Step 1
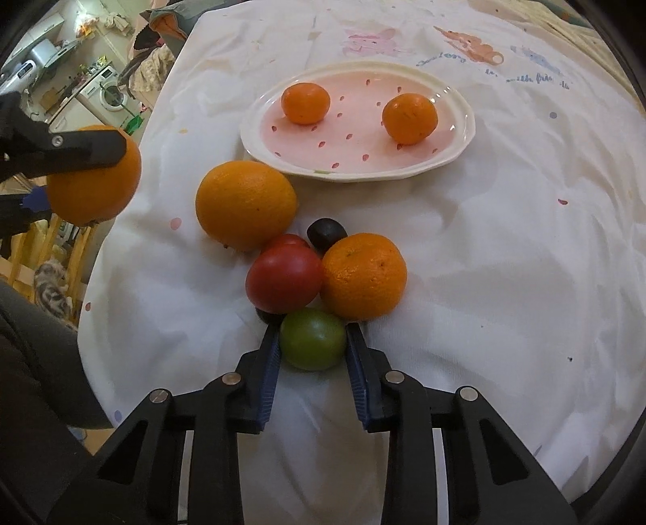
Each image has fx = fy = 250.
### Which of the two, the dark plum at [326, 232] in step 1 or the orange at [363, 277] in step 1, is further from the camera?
the dark plum

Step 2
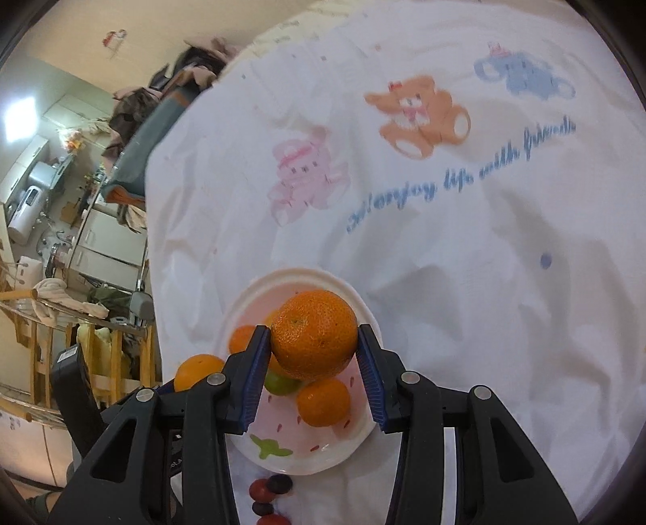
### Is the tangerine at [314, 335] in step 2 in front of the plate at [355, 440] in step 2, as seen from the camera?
yes

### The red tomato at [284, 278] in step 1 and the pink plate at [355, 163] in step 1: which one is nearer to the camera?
the red tomato

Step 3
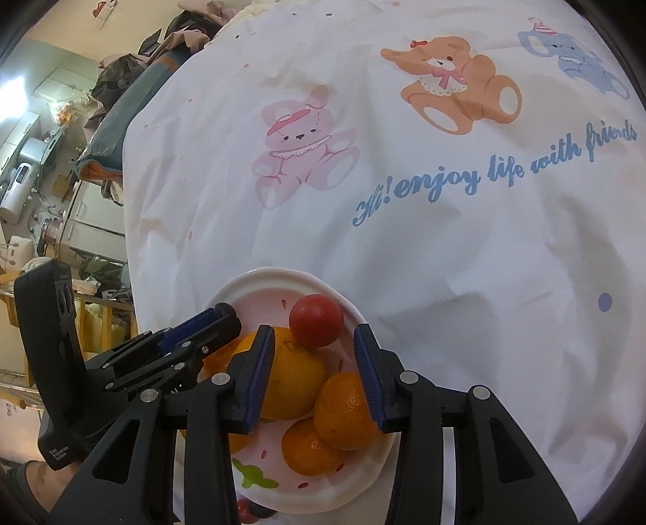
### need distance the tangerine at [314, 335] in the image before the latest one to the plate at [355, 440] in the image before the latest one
0.109 m

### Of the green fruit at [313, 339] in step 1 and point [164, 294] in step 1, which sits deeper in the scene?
point [164, 294] in step 1

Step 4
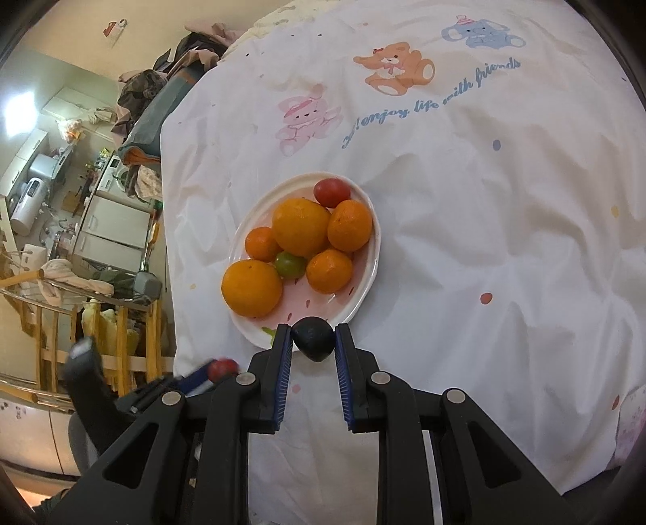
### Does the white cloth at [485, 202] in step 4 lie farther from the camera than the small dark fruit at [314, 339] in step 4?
yes

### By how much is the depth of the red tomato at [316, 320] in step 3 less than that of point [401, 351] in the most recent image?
0.039 m

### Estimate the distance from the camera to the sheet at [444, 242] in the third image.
0.120 m

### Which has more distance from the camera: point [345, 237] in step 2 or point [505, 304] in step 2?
point [345, 237] in step 2

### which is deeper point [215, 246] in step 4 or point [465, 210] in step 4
point [215, 246] in step 4

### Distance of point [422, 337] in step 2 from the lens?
0.158 m

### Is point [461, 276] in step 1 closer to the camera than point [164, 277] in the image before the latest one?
yes

